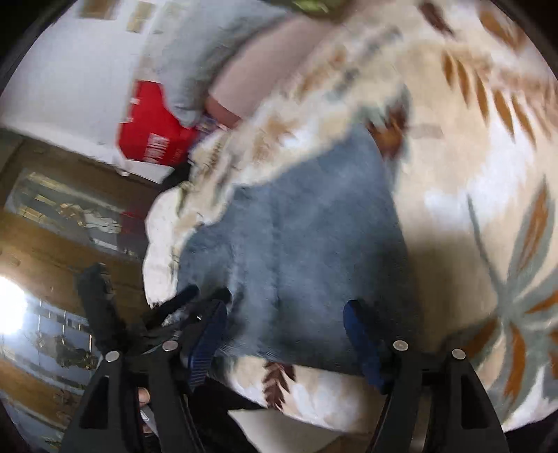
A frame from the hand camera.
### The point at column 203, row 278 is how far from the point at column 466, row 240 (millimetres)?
Best guess: 330 millimeters.

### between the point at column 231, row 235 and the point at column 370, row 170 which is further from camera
the point at column 231, row 235

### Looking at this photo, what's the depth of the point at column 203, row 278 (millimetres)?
It's roughly 319 millimeters from the lens.

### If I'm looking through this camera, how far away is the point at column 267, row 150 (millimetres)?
341 millimeters or so.

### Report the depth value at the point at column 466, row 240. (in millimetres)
86 millimeters, roughly.

